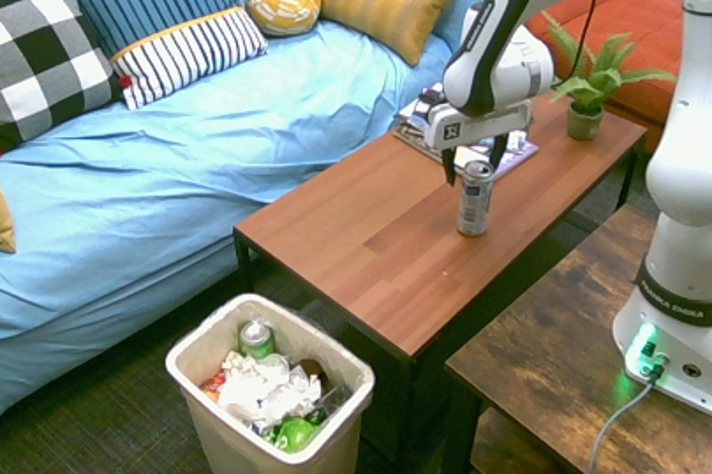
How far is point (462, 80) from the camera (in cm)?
101.7
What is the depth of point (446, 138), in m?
1.205
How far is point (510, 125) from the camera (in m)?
1.251
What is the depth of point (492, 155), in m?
1.304
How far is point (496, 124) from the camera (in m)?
1.234
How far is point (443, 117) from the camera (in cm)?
117.6
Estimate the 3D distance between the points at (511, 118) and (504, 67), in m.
0.231
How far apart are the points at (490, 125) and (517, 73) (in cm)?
21.1
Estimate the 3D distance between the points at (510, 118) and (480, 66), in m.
0.280
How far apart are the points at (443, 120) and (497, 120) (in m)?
0.114
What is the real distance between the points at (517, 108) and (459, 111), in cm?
23.1
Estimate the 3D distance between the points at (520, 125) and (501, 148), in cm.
5.6
